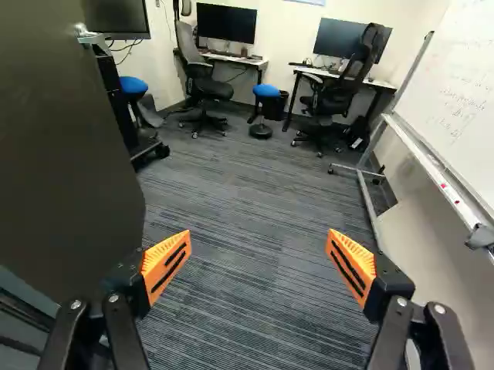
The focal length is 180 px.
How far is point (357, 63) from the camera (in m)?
1.69
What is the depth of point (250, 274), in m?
1.07
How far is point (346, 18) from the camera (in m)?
2.27
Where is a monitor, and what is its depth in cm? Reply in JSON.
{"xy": [221, 22], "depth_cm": 231.7}
